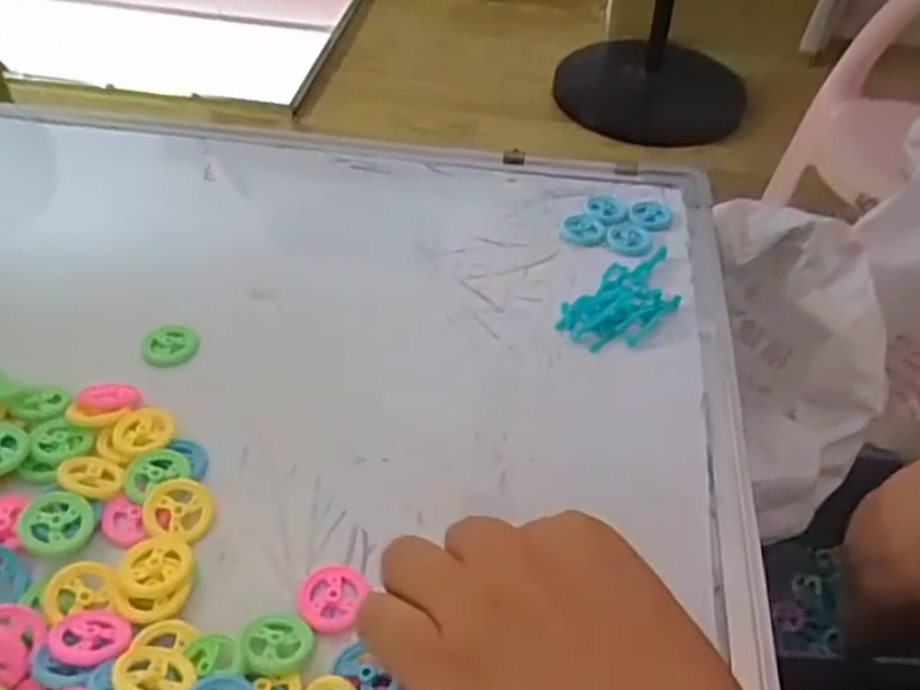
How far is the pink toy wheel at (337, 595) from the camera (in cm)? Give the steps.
Endpoints: (297, 591), (369, 591)
True size ≈ 3.0 cm
Size in pixels = 369 − 297 = 72 px
Focal length ≈ 780 px
Distance from the camera = focal length × true size / size in pixels = 780 × 3.0 / 72 = 32.5 cm
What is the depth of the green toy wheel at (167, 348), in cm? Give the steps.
Endpoints: (141, 345), (199, 345)
True size ≈ 3.3 cm
Size in pixels = 199 − 141 = 58 px
Distance from the camera = focal length × true size / size in pixels = 780 × 3.3 / 58 = 44.4 cm
